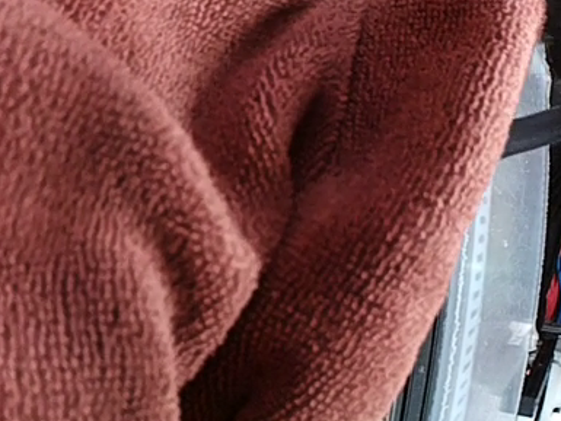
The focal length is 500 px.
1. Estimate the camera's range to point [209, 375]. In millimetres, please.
Roughly 81 mm from the viewpoint.
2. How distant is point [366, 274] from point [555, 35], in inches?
About 5.3 in, straight-line.
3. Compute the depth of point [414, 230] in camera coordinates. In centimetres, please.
Maybe 7.6 cm.
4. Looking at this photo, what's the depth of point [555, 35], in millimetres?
About 151 mm.
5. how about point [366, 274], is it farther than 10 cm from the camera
no
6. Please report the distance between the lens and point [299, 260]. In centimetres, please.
Point [299, 260] sits about 8.0 cm away.
